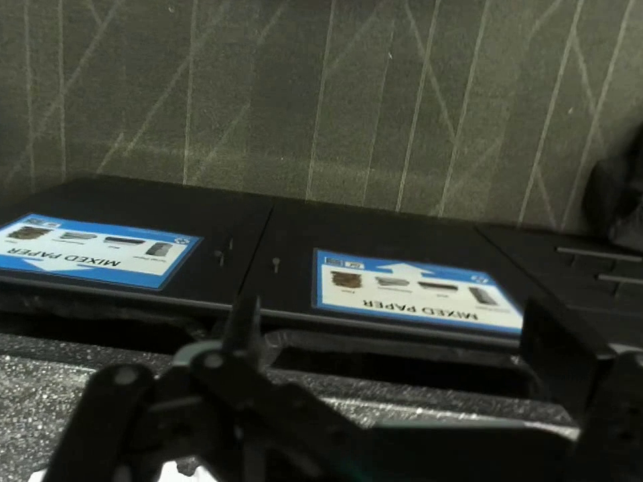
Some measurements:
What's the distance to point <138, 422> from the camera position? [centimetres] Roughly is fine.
9
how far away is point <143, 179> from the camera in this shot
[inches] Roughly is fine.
47
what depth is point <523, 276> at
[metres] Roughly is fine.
0.82
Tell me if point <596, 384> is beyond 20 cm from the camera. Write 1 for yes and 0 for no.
0
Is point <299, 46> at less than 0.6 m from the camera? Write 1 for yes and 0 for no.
0
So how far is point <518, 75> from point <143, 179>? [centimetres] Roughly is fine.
91
